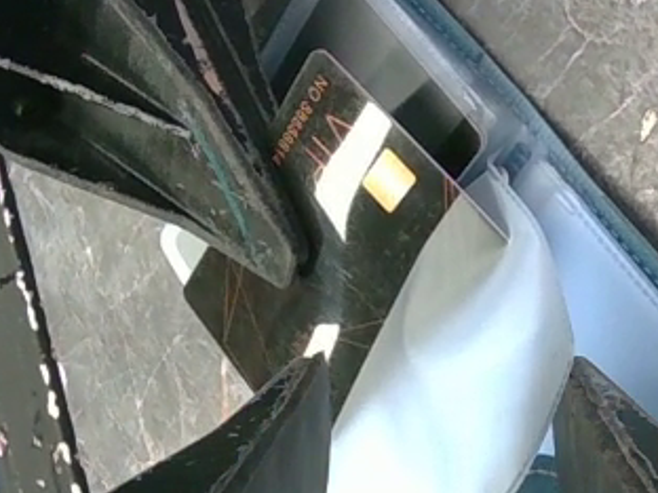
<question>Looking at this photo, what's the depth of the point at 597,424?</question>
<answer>About 10.6 cm.</answer>
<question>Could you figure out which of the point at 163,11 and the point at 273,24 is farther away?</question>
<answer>The point at 273,24 is further.</answer>
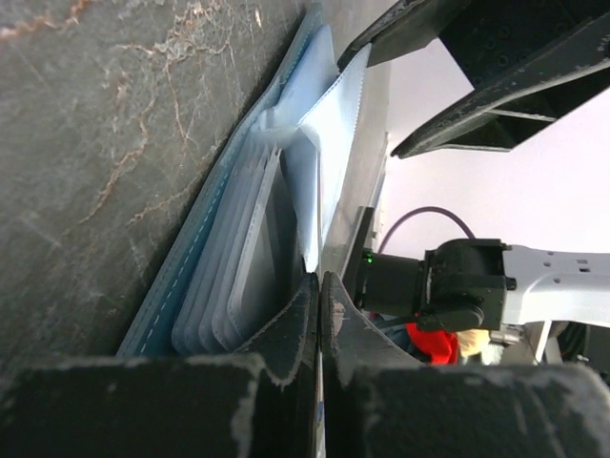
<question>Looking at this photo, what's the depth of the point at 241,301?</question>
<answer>About 10.2 cm.</answer>
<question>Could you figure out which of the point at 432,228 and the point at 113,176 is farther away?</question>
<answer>The point at 432,228 is further.</answer>
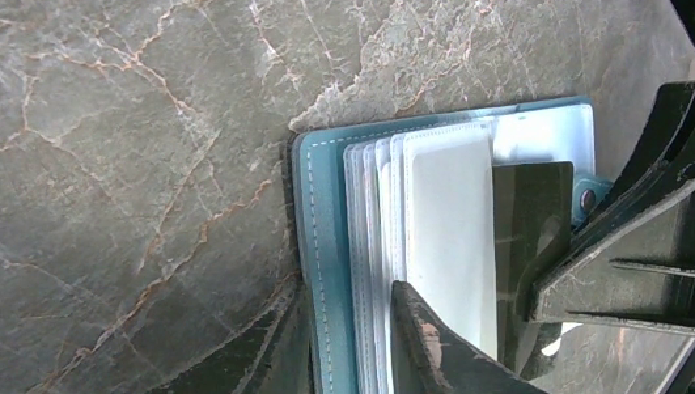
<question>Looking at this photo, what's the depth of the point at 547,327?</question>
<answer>About 21.8 cm.</answer>
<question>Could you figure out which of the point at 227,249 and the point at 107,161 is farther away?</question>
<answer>The point at 227,249 is further.</answer>
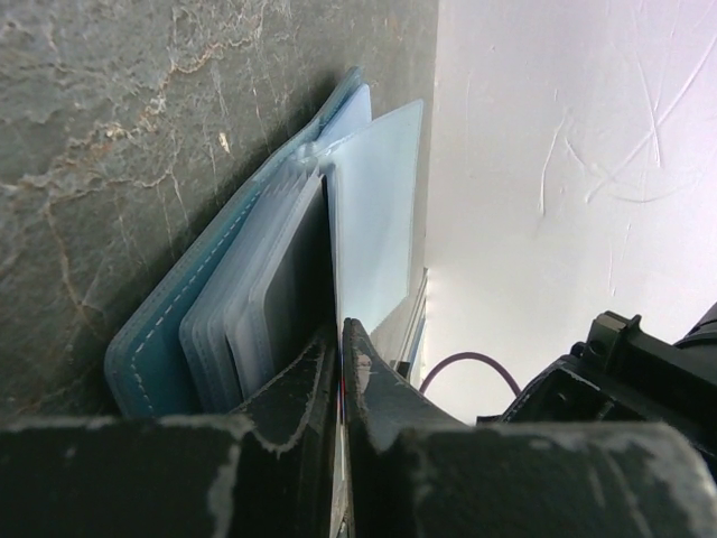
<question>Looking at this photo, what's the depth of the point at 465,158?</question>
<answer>About 58.9 cm.</answer>
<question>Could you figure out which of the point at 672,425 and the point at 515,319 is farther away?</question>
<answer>The point at 515,319 is further.</answer>
